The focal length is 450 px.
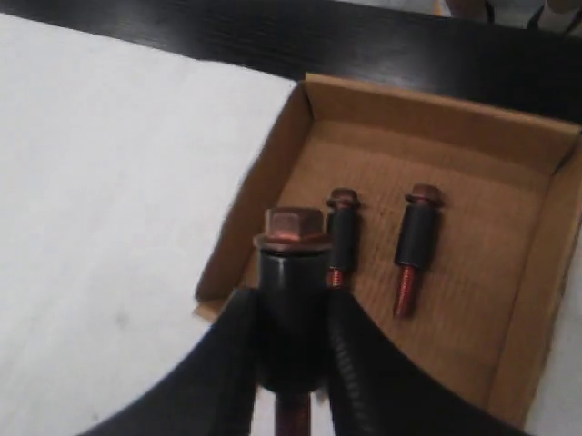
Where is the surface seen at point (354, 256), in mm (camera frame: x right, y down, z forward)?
(36, 34, 255)

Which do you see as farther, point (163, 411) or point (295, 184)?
point (295, 184)

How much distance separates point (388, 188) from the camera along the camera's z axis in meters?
0.268

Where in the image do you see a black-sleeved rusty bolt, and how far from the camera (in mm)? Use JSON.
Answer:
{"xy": [293, 272], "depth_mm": 105}

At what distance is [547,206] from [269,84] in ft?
0.627

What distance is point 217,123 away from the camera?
1.042 ft

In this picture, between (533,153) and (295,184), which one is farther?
(295,184)

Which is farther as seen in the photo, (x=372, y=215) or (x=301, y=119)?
(x=301, y=119)

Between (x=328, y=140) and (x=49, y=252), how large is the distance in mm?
209

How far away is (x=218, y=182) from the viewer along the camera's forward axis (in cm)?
30.1

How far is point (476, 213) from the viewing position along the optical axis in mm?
250

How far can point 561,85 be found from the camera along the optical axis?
0.268m

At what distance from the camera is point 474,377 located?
0.224m

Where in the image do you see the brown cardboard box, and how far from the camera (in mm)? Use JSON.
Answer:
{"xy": [536, 236], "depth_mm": 231}

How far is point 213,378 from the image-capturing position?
75mm

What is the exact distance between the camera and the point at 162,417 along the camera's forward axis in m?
0.064

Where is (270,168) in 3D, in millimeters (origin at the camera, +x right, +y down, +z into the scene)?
(-13, -18, 279)

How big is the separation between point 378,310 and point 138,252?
6.29 inches

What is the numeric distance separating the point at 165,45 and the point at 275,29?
90 mm
